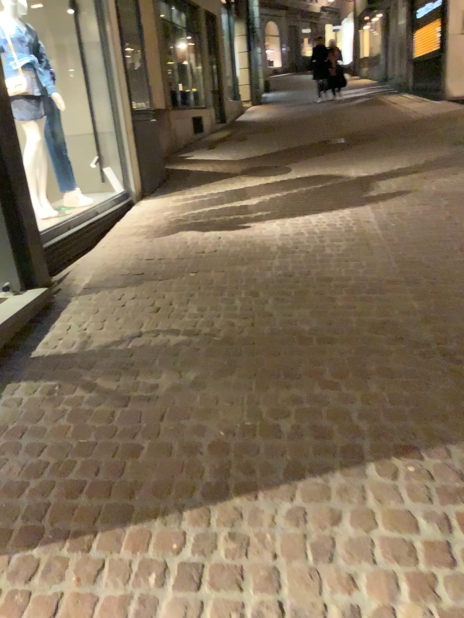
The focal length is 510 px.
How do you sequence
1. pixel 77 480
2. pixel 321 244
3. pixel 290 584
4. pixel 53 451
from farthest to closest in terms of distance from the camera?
pixel 321 244
pixel 53 451
pixel 77 480
pixel 290 584

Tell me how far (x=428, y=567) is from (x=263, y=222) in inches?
148

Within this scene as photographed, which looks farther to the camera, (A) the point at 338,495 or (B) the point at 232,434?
(B) the point at 232,434

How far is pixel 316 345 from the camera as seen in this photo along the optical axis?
2.65m

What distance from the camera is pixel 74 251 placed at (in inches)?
174

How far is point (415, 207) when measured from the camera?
474 centimetres

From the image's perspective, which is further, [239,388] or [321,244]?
[321,244]

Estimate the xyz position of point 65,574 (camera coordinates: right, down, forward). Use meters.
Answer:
(-0.49, 0.81, 1.53)

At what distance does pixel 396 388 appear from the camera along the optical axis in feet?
7.36

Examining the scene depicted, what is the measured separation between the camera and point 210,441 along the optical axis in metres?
2.02

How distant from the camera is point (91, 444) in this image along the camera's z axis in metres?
2.07

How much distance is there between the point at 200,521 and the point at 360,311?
1.68 meters

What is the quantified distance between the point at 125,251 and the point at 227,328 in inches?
70.6

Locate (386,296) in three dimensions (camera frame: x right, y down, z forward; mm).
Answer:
(942, -32, 3109)

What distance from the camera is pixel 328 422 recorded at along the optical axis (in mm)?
2066

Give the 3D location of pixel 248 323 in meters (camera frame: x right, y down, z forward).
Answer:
(0.10, 0.12, 2.94)

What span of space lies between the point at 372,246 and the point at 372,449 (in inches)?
92.9

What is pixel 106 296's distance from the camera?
11.5 feet

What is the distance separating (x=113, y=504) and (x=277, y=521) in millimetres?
568

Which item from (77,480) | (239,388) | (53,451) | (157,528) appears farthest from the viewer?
(239,388)

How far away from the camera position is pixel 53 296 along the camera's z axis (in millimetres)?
3568

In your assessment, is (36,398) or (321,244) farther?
(321,244)

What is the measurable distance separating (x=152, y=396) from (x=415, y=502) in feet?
3.93
